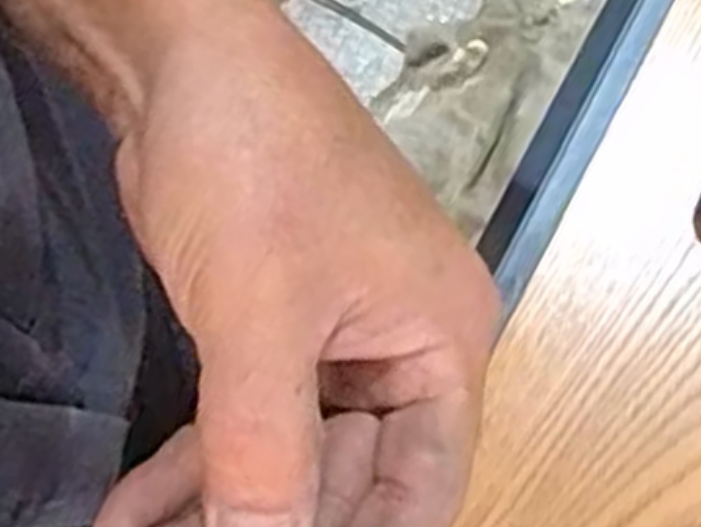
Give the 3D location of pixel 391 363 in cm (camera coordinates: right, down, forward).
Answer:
(0.9, 2.2, 26.4)

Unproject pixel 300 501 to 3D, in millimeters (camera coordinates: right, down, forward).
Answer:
(-10, 49, 248)

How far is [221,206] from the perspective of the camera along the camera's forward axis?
9.78 inches

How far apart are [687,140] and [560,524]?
0.137 meters

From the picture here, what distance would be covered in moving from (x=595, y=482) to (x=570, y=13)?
0.857 ft

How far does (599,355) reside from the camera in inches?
15.13

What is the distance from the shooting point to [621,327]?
38.5 cm

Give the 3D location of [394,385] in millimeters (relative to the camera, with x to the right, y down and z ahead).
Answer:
(10, 27, 266)

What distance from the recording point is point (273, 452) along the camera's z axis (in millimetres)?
241

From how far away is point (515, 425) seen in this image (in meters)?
0.380

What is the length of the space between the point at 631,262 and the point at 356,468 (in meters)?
0.155

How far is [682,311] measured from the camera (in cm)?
38.2

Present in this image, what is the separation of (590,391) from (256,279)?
0.171 metres

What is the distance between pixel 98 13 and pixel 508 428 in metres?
0.181

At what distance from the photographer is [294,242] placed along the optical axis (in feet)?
0.813

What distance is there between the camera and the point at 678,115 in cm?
39.9

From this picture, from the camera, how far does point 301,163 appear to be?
0.837 feet

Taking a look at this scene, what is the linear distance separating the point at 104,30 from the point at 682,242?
0.202m
